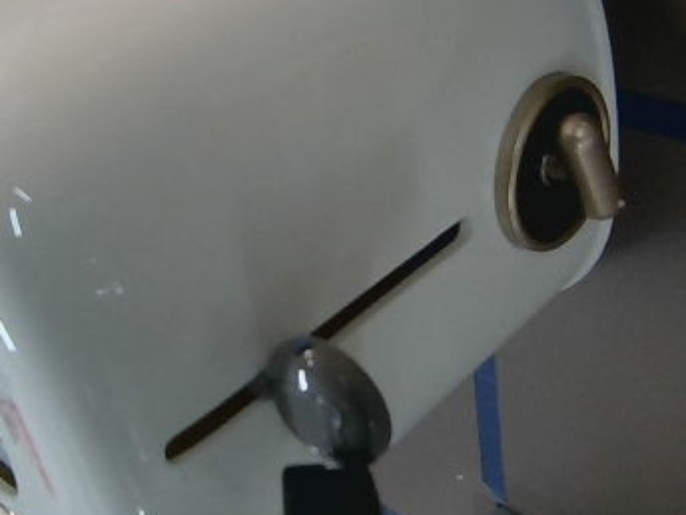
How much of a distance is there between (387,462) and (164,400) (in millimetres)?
292

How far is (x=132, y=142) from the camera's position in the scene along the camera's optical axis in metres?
0.15

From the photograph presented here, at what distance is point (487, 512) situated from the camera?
0.39 m

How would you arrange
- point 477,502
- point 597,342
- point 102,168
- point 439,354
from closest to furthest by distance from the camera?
1. point 102,168
2. point 439,354
3. point 597,342
4. point 477,502

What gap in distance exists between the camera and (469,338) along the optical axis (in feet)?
0.67

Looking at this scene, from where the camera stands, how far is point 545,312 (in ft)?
0.98

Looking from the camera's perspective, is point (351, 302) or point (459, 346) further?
point (459, 346)

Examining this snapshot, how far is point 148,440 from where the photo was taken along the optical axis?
0.15 m

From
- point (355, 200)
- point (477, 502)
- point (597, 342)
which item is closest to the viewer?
point (355, 200)

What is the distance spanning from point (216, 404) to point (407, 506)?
0.30 m

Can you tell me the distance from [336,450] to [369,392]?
0.037 ft

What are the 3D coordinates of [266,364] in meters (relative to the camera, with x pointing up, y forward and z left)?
(-0.019, 0.162, 0.014)

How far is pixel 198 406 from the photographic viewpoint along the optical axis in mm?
155

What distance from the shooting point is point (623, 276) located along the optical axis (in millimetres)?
269

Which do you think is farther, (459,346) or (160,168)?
(459,346)

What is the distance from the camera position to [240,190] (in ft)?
0.51

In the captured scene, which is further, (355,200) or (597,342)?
(597,342)

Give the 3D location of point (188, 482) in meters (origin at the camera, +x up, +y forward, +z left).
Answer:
(-0.038, 0.159, 0.026)

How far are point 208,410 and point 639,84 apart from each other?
138mm

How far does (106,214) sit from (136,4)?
45 mm

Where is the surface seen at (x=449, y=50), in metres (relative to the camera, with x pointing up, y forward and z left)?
(0.041, 0.182, -0.021)

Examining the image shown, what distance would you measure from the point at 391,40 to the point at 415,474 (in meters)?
0.28

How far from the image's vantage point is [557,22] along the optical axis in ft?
0.65
